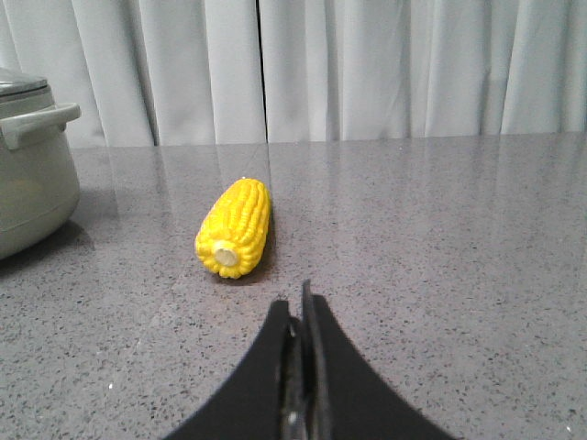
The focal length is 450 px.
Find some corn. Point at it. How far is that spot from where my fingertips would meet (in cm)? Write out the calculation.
Where the fingertips would meet: pixel (302, 333), depth ≈ 11.7 cm
Corn: pixel (234, 227), depth ≈ 33.2 cm
Ahead = object depth − fingertip depth = 33.2 − 11.7 = 21.5 cm
Right of the fingertips ≈ -4.4 cm
Down from the fingertips ≈ -1.8 cm
Straight-line distance = √(ahead² + right² + down²) = √(21.5² + (-4.4)² + (-1.8)²) = 22.0 cm
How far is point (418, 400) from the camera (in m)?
0.23
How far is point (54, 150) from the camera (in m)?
0.40
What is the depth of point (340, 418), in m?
0.07
